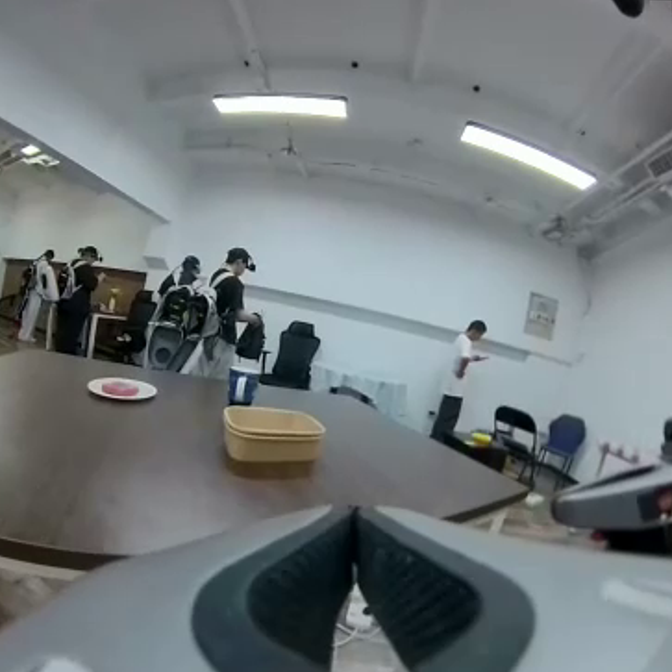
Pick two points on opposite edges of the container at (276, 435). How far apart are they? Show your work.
Real size ≈ 17.1 cm
Edge pixels: (224, 435), (324, 435)
Apparent size = 324 - 224 = 100 px
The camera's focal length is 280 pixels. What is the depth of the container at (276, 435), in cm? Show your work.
Depth = focal length * real size / apparent size = 280 * 17.1 / 100 = 47.9 cm
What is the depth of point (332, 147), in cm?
284.0
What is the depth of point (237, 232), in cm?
332.3
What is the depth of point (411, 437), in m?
0.773
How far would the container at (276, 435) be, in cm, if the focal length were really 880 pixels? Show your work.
Depth = focal length * real size / apparent size = 880 * 17.1 / 100 = 150.5 cm
